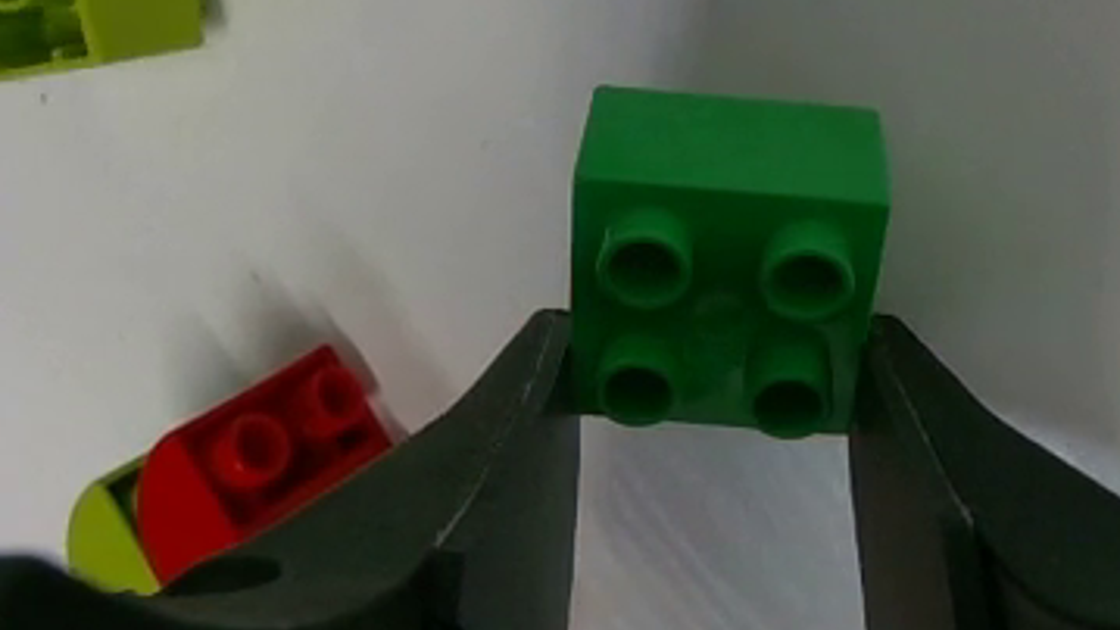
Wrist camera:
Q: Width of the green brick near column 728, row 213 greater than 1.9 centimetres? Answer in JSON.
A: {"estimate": true}
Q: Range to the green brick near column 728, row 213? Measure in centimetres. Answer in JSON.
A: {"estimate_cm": 12.3}
